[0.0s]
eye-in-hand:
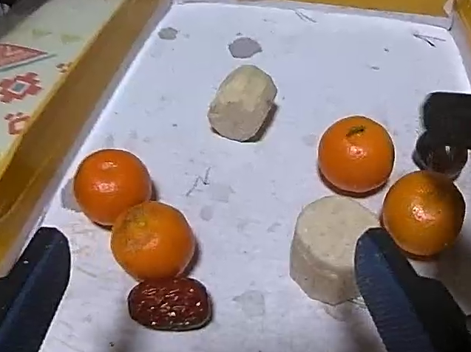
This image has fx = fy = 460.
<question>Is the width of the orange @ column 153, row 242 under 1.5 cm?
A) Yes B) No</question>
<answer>B</answer>
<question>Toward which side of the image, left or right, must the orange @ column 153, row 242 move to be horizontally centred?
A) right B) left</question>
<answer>A</answer>
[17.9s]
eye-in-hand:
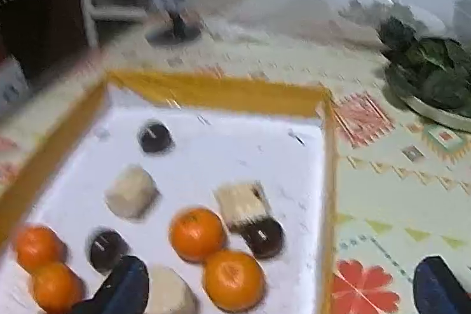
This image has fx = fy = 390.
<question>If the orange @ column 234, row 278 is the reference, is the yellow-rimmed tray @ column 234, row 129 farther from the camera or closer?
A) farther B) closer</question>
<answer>A</answer>
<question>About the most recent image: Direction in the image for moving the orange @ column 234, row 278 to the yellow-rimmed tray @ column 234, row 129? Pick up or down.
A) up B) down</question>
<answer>A</answer>
